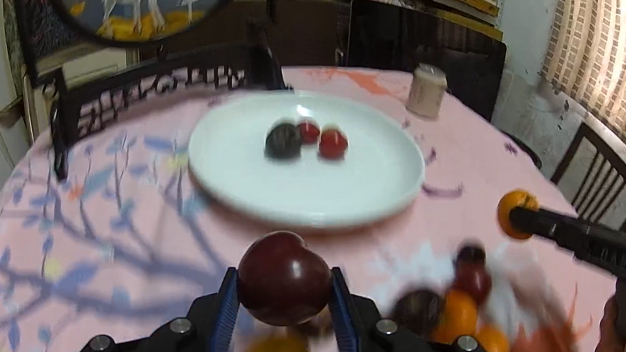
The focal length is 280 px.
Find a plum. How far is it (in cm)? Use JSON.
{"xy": [282, 277], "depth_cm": 10.2}
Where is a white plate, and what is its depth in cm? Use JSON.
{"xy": [372, 197], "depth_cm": 26.8}
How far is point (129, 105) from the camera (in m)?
0.362
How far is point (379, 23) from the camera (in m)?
0.928
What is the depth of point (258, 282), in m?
0.104
